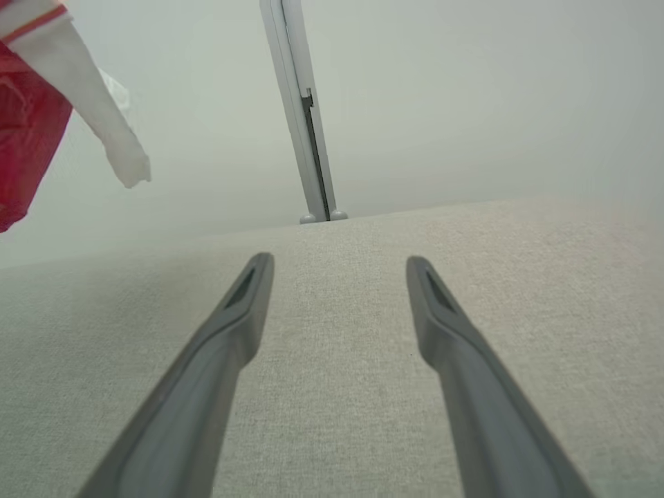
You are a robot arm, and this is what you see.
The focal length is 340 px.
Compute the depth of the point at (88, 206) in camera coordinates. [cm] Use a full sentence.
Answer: The point at (88, 206) is at a depth of 80.9 centimeters.
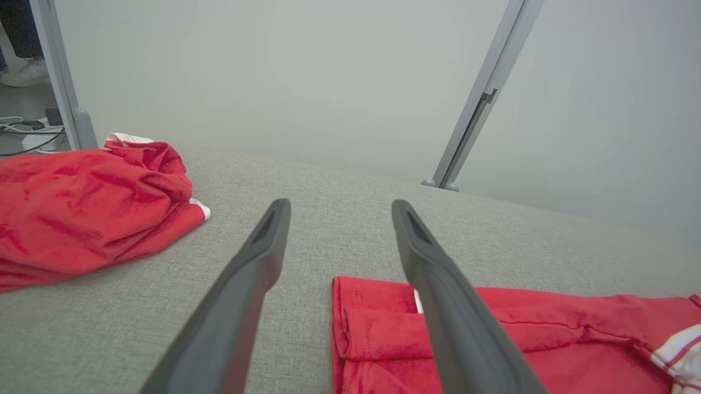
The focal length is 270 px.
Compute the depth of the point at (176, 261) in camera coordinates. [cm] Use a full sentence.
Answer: The point at (176, 261) is at a depth of 21.9 centimeters.
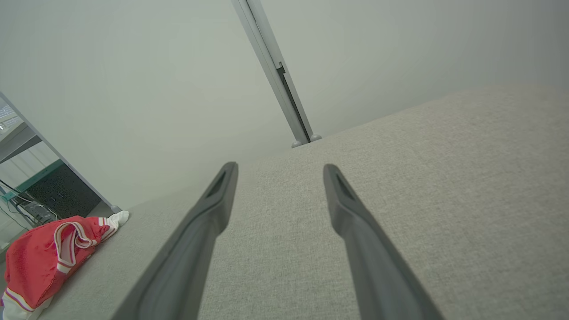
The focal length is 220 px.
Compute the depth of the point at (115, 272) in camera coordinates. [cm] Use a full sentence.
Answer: The point at (115, 272) is at a depth of 34.6 centimeters.
